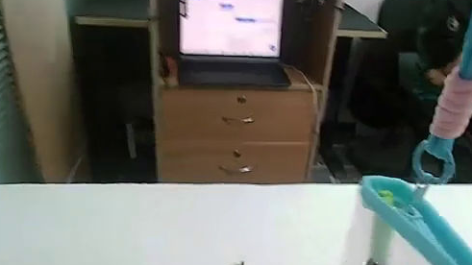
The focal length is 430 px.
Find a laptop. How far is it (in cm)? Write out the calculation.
Location: (233, 22)
Endpoints: (179, 35), (279, 37)
Span in pixels = √((279 - 179)² + (37 - 35)²) = 100 px
Physical span ≈ 32.6 cm
Depth = focal length · physical span / span in pixels = 430 · 32.6 / 100 = 140.2 cm
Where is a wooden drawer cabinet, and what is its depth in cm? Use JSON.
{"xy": [236, 132], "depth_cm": 137.2}
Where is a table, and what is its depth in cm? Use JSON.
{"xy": [108, 233], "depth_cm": 49.4}
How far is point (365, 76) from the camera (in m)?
1.986
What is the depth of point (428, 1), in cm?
176.2
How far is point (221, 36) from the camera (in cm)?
141.5
